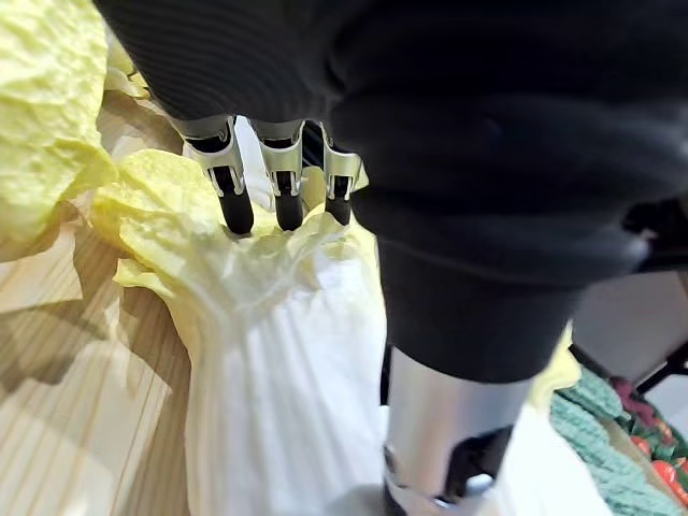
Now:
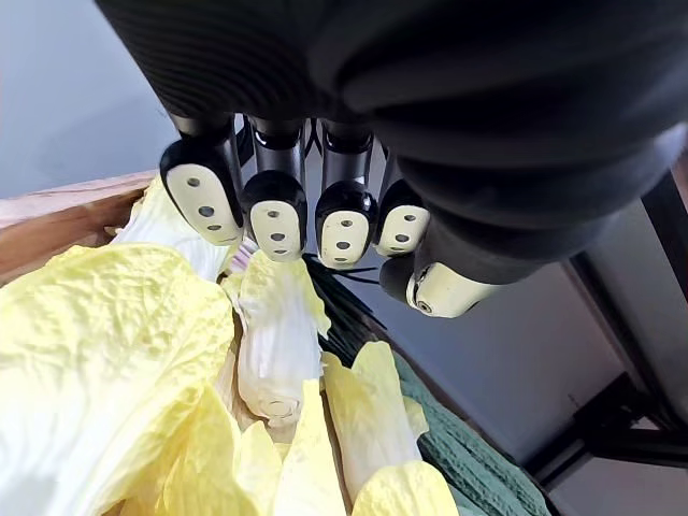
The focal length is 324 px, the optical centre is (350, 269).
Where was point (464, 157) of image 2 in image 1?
on the gripper
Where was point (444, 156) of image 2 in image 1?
on the gripper
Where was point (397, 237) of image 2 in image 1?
moved
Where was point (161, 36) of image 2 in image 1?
on the gripper
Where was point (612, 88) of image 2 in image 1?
on the gripper
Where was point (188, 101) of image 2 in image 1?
on the gripper
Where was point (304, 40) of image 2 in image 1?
on the gripper
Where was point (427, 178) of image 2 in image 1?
on the gripper
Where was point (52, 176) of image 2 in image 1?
out of view
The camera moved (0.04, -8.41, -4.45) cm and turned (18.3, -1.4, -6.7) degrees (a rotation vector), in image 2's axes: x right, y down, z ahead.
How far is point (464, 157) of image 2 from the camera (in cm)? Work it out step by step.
Match in image 1: it moves with the camera, so can't triangulate
Depth ~ 5.1 cm
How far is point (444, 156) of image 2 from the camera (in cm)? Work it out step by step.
Match in image 1: it moves with the camera, so can't triangulate
Depth ~ 5.3 cm
